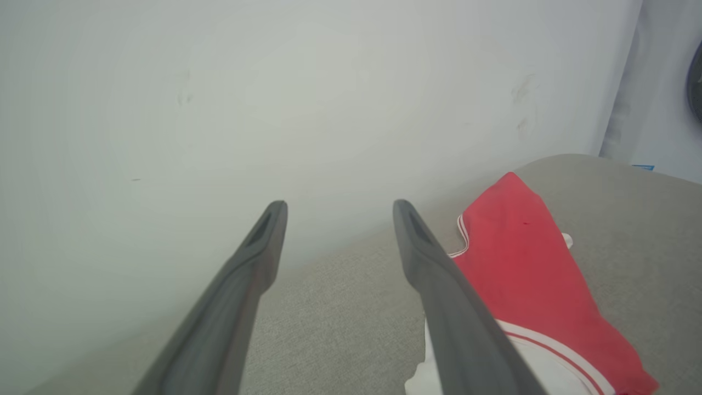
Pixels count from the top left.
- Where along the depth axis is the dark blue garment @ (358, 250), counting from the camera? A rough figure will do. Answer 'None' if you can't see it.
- None
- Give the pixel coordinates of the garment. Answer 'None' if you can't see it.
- (520, 263)
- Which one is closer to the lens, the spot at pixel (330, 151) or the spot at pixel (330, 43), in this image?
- the spot at pixel (330, 43)
